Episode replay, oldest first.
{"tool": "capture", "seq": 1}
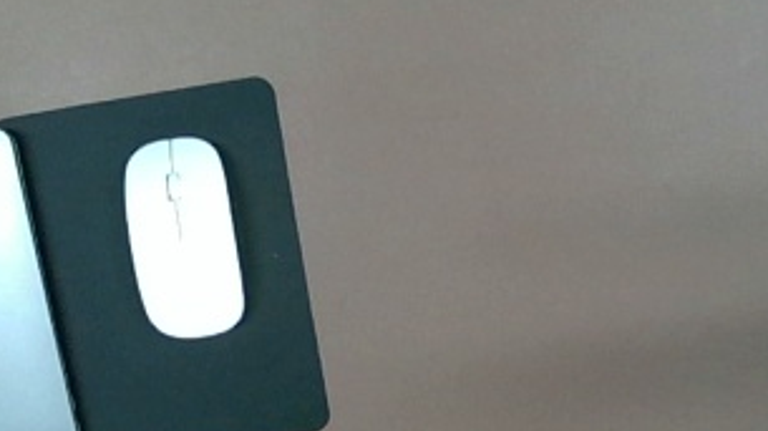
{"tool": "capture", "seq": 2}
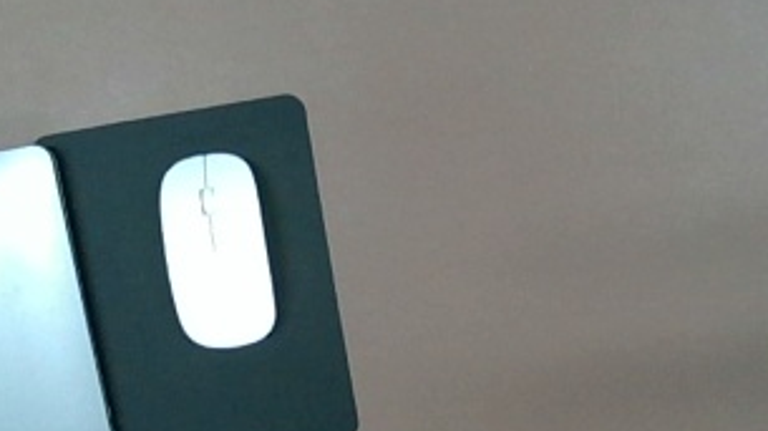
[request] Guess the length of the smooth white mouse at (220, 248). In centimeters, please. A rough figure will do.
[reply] Roughly 11cm.
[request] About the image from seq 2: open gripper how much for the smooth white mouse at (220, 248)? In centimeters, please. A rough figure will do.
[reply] Probably around 6cm.
